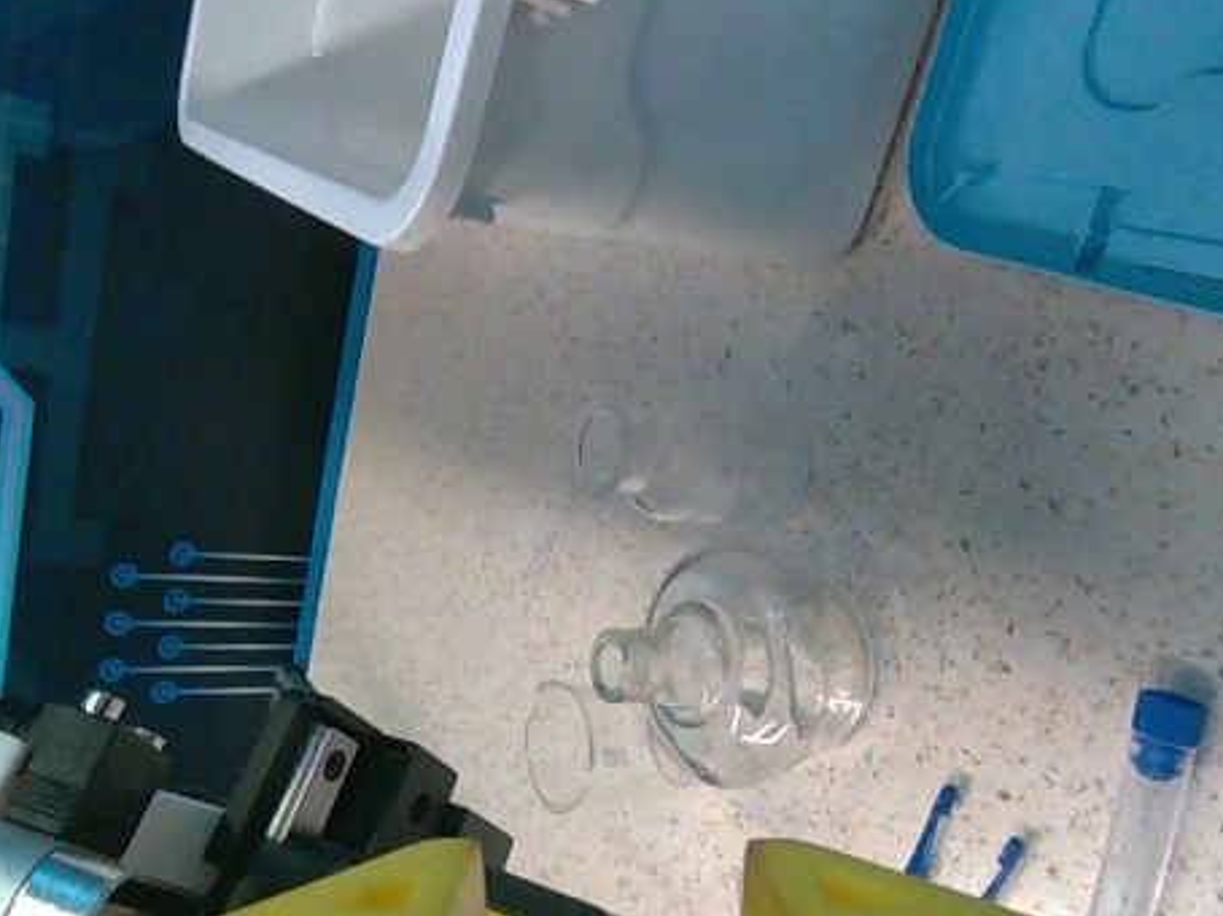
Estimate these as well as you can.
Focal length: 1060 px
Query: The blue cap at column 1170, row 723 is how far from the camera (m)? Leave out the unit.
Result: 0.257
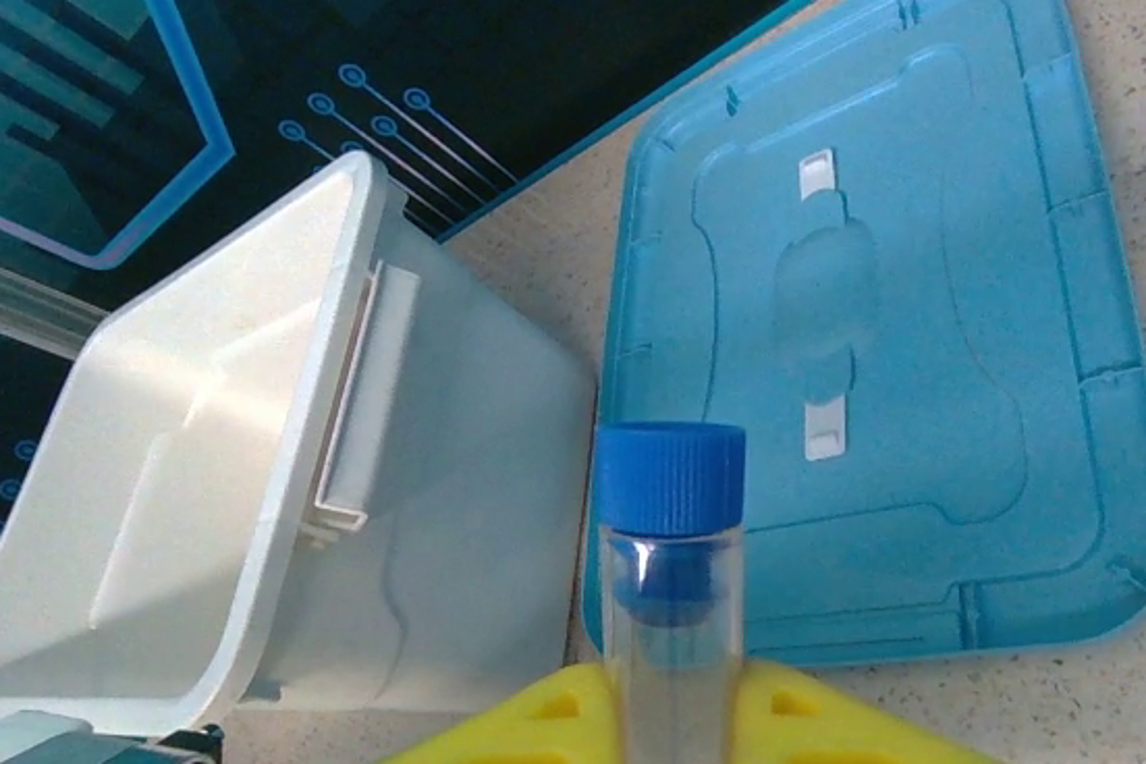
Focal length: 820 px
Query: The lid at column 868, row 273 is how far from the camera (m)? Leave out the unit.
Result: 0.363
